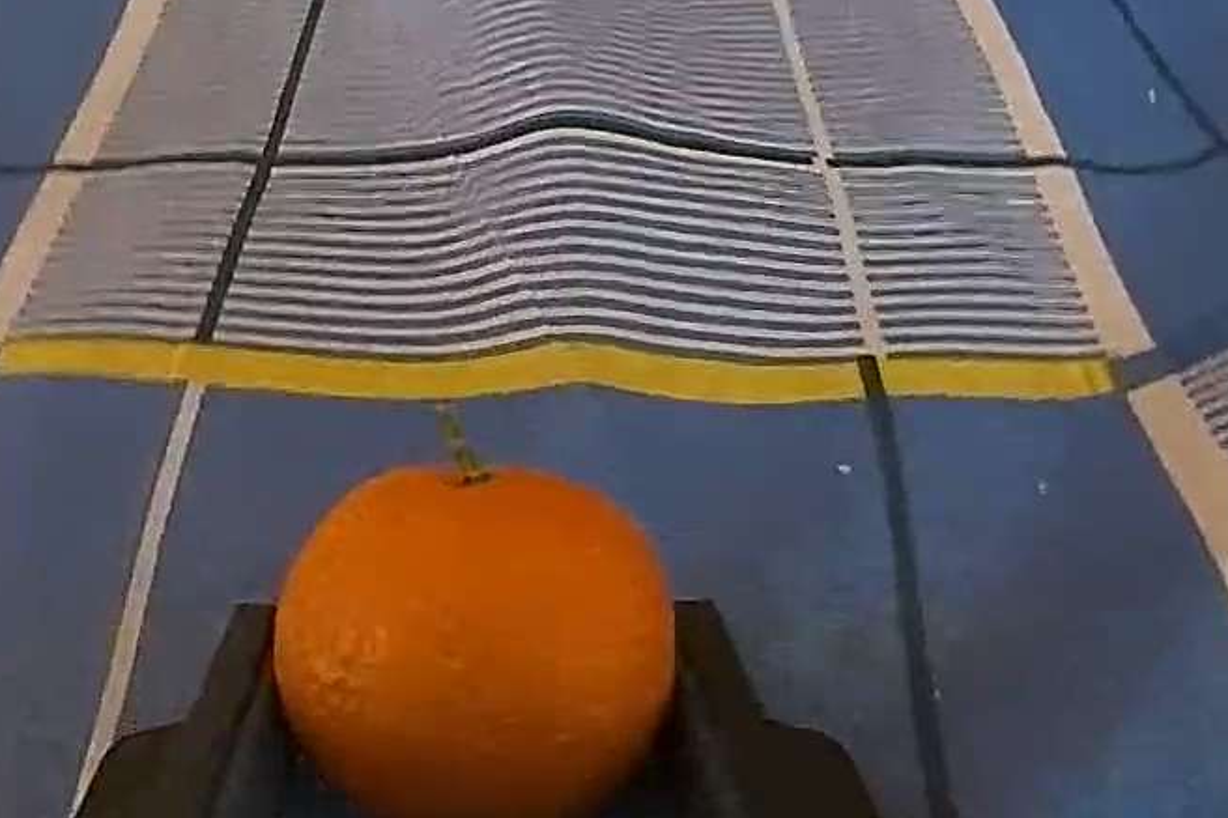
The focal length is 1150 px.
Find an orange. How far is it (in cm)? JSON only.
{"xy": [470, 624], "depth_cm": 9.7}
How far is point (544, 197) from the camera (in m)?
0.178
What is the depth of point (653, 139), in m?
0.186
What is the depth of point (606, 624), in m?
0.098
